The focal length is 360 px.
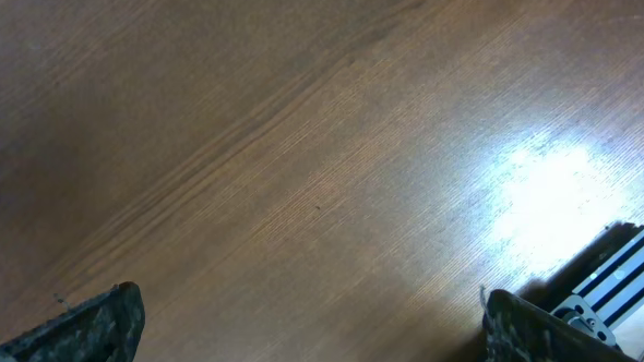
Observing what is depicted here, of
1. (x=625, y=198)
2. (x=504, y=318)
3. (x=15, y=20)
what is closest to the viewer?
(x=504, y=318)

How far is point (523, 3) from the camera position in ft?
1.218

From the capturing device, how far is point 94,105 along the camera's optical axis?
0.356 m

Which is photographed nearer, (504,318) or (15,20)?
(504,318)

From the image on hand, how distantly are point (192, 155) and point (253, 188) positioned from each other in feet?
0.233

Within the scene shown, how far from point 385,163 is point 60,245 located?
1.135 ft

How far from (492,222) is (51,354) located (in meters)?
0.388

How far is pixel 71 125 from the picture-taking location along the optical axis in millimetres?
355

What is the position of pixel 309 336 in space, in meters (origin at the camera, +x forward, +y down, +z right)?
(0.371, 0.162, -0.013)

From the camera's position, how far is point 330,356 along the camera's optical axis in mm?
373

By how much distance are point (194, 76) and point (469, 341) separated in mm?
400

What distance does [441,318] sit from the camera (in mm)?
377

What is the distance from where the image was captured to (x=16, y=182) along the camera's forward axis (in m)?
0.355

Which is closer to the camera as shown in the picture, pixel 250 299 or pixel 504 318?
pixel 504 318

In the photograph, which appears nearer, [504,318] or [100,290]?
[504,318]

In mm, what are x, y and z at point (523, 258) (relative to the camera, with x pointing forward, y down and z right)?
(379, 83, 214)

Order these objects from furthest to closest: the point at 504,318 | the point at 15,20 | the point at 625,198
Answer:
the point at 625,198 > the point at 15,20 > the point at 504,318

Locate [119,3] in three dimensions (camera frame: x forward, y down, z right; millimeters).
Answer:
(354, -182, -208)

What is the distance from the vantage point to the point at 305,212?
0.367m

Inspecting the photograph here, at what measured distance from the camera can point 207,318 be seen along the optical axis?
0.366 metres

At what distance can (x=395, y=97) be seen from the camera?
0.368 meters

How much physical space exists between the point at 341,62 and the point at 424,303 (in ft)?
0.875
